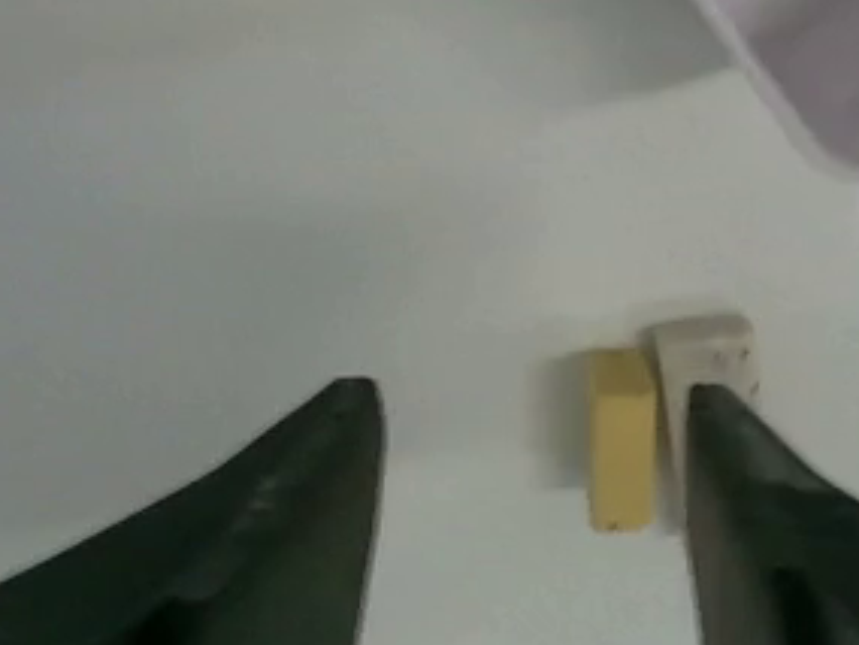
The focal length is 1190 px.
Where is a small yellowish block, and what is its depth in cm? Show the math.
Position in the image: (621, 467)
Opposite edges: (624, 349), (624, 531)
Size in pixels = 531 - 349 = 182 px
True size ≈ 3.8 cm
Distance = focal length × true size / size in pixels = 1190 × 3.8 / 182 = 24.8 cm
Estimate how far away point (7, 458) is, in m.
0.259
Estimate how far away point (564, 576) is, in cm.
27.7
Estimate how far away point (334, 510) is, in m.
0.125
